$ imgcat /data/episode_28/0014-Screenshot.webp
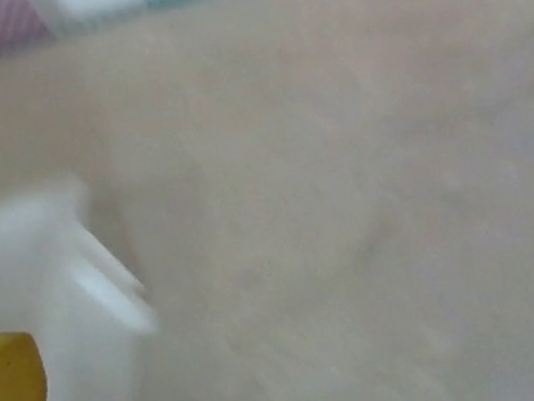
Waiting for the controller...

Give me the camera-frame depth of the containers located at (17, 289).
32 cm
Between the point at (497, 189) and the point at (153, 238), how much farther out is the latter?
5 cm
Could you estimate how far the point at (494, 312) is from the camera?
26 cm
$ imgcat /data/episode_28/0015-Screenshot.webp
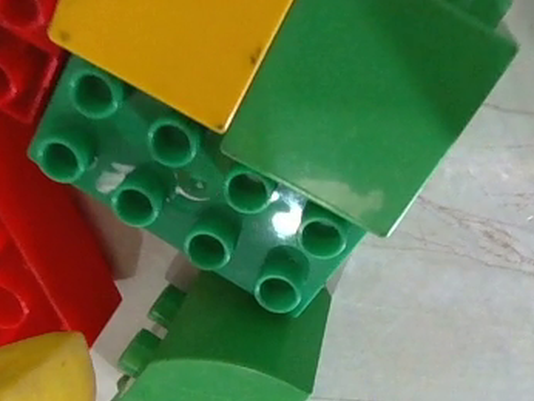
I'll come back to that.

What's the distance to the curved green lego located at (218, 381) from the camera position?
12 cm
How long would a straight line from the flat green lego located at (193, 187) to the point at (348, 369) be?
7 cm
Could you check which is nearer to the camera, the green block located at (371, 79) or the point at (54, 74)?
The green block located at (371, 79)
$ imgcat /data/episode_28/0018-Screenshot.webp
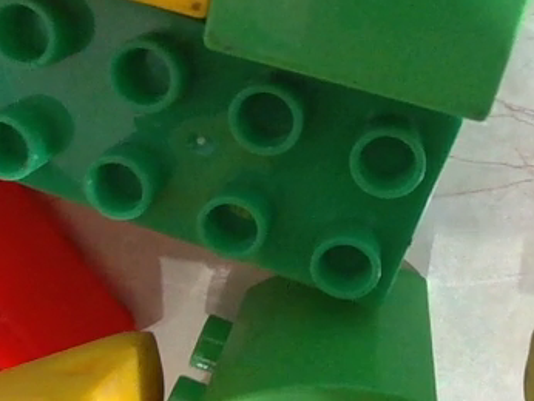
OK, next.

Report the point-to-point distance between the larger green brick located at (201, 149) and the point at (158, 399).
4 cm
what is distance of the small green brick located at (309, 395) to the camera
8 cm
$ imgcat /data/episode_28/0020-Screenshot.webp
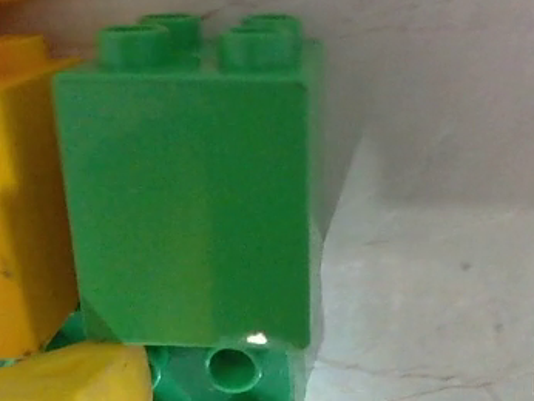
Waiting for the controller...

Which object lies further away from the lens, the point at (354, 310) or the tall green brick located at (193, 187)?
The point at (354, 310)
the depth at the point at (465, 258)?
11 cm
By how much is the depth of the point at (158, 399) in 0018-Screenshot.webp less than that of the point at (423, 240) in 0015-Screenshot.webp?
4 cm
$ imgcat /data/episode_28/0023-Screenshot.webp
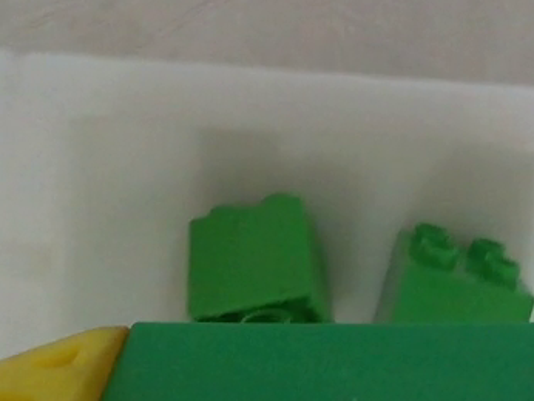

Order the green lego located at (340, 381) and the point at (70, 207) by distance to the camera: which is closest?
The green lego located at (340, 381)
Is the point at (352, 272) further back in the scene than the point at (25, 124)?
Yes
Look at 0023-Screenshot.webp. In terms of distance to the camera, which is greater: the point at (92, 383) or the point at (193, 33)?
The point at (193, 33)
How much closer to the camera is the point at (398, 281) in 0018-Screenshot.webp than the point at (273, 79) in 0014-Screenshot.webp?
29 cm
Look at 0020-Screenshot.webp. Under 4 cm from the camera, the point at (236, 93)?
No
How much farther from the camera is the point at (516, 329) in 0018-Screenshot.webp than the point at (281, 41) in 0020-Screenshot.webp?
3 cm
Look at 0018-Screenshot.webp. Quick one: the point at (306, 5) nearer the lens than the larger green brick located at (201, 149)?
Yes
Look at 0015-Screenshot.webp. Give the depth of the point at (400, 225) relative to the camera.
13 cm
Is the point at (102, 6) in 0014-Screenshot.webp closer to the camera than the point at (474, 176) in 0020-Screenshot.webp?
No
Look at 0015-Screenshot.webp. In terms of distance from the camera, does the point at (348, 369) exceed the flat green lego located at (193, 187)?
Yes
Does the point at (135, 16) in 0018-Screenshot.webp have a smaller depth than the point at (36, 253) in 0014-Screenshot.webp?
Yes
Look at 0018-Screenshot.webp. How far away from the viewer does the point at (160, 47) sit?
7 cm
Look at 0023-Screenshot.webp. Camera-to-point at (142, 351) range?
8 cm
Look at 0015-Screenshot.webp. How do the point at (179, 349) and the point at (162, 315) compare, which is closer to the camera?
The point at (179, 349)
